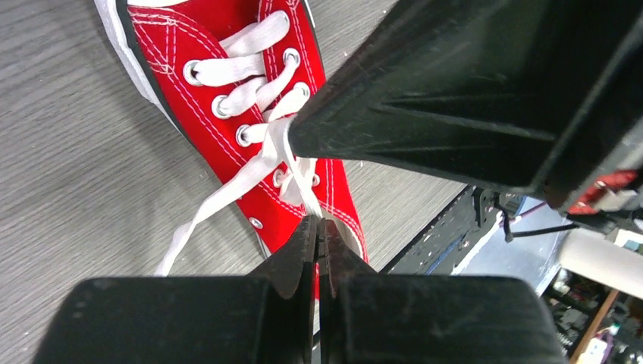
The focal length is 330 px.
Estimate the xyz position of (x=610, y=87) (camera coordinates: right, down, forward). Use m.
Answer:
(0.061, -0.020, 0.069)

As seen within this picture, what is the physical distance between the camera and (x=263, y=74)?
0.150 meters

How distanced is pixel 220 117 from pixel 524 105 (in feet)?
0.356

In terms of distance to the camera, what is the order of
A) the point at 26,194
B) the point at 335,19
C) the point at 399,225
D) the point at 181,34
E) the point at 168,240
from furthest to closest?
the point at 399,225, the point at 335,19, the point at 168,240, the point at 26,194, the point at 181,34

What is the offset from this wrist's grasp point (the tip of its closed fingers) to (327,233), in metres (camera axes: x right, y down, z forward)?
(0.005, 0.000, -0.030)

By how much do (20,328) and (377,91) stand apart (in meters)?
0.199

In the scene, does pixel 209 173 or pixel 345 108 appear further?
pixel 209 173

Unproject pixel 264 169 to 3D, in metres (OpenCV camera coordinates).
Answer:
(-0.025, -0.006, 0.146)

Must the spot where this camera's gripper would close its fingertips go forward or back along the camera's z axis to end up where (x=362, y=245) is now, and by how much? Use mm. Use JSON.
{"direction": "forward", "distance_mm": 59}

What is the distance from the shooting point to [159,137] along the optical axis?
0.168 meters

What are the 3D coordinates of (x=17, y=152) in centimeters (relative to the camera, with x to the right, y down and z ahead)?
(-12.8, -1.3, 13.6)

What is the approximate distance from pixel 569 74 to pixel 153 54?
13.0 cm

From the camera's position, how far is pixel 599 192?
0.281 ft

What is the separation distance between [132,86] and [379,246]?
0.813 ft

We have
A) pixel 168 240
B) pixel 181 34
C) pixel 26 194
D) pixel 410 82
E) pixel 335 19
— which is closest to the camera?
pixel 410 82

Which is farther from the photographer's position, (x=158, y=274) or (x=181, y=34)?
(x=158, y=274)

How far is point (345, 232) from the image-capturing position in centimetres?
19.0

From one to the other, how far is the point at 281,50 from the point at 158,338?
0.138 meters

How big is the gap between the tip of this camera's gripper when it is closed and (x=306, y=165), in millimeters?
30

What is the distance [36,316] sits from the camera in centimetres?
16.0

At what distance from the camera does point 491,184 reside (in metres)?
0.101

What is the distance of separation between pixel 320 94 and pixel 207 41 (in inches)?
2.12

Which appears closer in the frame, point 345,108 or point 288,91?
point 345,108

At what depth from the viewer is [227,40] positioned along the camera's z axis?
135 millimetres

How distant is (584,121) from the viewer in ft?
0.252

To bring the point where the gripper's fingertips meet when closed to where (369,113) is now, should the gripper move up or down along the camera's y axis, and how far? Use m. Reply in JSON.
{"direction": "up", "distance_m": 0.039}

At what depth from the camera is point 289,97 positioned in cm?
15.4
